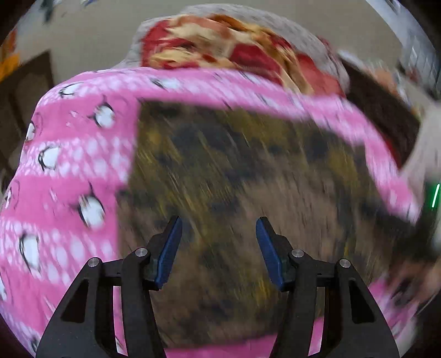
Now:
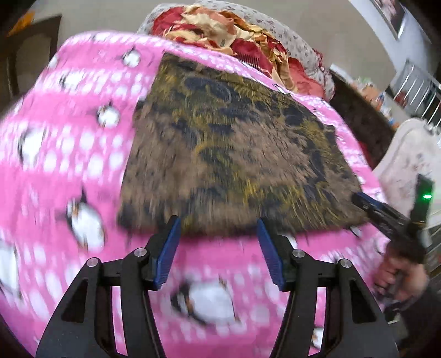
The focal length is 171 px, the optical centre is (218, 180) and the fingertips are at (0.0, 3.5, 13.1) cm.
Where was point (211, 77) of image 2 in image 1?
[205, 119]
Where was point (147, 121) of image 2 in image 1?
[129, 225]
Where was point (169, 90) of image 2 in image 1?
[154, 156]
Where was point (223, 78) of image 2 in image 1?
[221, 117]
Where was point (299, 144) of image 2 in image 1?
[325, 193]
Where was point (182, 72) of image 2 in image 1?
[167, 122]
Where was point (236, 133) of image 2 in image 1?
[244, 208]
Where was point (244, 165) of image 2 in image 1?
[254, 256]
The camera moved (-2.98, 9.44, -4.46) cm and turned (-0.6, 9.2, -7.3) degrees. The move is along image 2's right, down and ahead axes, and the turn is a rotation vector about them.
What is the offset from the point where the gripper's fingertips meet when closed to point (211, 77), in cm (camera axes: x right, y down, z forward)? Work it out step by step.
Match in image 1: (205, 119)
Lens distortion: too large to triangulate
Estimated depth ≈ 26.1 cm
Right of the camera ≈ -1.2 cm
Down from the camera ≈ -18.2 cm
From the fingertips = (right, down, depth) - fingertips = (-1.2, -18.2, 26.1) - (0.0, 3.5, 13.1) = (-1.2, -21.7, 13.0) cm
If I closed now, would that point be between the fingertips? no
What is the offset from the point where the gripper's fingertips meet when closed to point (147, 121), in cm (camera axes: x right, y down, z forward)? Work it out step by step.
Match in image 1: (129, 225)
Lens distortion: too large to triangulate
Estimated depth ≈ 17.1 cm
Right of the camera ≈ -7.9 cm
Down from the camera ≈ -6.6 cm
From the fingertips = (right, down, depth) - fingertips = (-7.9, -6.6, 17.1) - (0.0, 3.5, 13.1) = (-7.9, -10.1, 4.0) cm
If I closed now, would that point be between the fingertips? no
